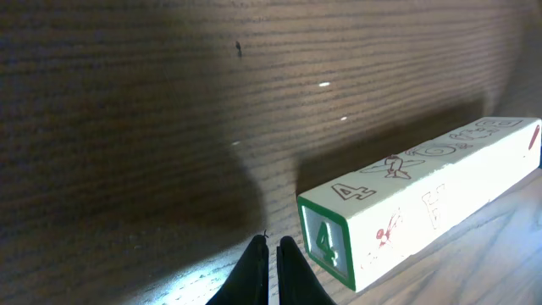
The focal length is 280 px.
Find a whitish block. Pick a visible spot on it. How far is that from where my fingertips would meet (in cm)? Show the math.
Where the fingertips would meet: pixel (270, 250), depth ≈ 9.5 cm
Whitish block: pixel (375, 214), depth ≈ 9.2 cm
Forward = object depth − fingertip depth = 9.2 − 9.5 = -0.3 cm
Right of the fingertips ≈ 3.5 cm
Down from the fingertips ≈ -1.3 cm
Total distance = √(forward² + right² + down²) = √((-0.3)² + 3.5² + (-1.3)²) = 3.7 cm
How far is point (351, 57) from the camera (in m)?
0.12
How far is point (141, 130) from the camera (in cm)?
8.1
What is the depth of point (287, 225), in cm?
11.2
